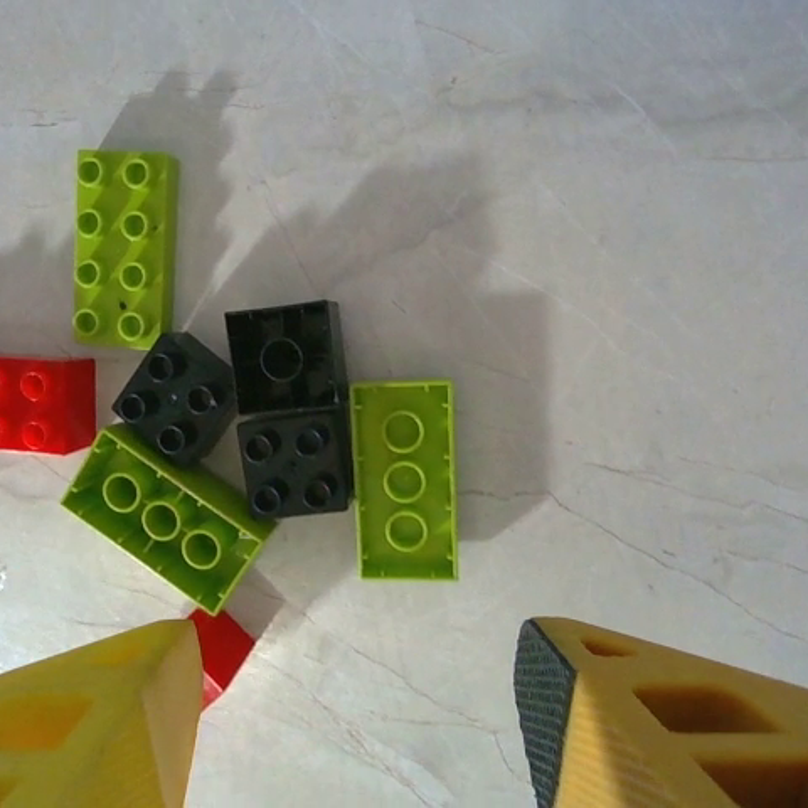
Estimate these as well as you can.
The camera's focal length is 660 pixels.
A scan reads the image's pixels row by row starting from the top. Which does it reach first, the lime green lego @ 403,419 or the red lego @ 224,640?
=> the lime green lego
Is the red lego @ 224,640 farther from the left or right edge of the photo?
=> right
